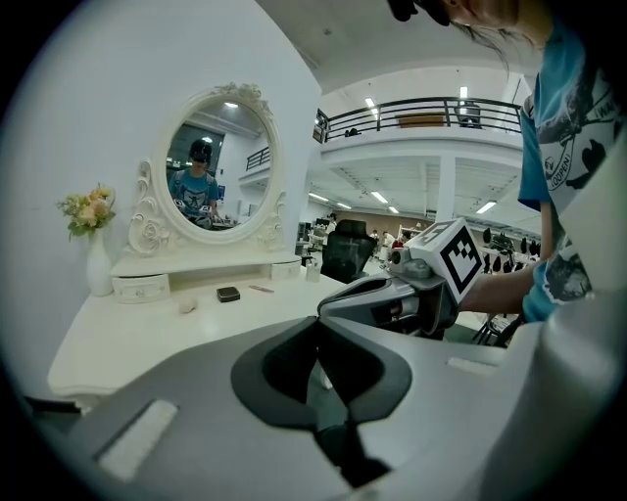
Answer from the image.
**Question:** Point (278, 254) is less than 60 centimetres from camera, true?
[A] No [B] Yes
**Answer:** A

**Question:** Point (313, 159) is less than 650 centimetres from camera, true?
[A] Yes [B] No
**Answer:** A

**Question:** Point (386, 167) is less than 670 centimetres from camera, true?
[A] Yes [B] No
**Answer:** A

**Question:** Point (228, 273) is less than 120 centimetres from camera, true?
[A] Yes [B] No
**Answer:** A

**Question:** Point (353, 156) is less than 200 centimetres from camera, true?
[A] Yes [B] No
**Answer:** B

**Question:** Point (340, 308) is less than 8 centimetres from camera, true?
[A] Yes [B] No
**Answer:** B

